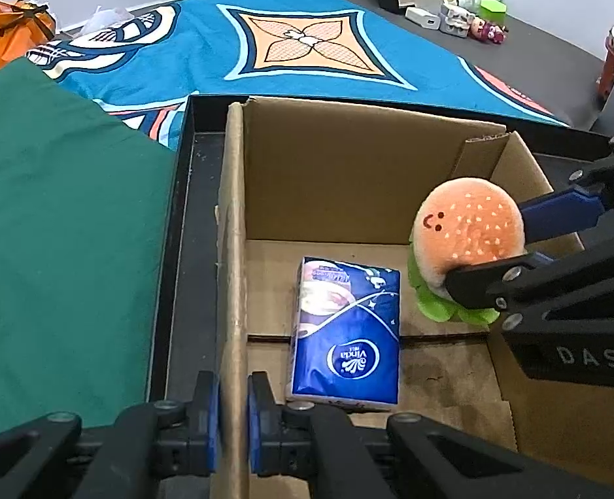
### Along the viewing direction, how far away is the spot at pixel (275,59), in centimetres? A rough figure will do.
47 centimetres

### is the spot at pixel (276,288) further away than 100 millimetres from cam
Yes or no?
Yes

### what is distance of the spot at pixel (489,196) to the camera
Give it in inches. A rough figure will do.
7 inches

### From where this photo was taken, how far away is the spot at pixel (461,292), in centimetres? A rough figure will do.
18 centimetres

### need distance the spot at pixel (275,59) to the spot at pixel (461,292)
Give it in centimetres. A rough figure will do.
37 centimetres

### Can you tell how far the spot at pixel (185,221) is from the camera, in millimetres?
296 millimetres

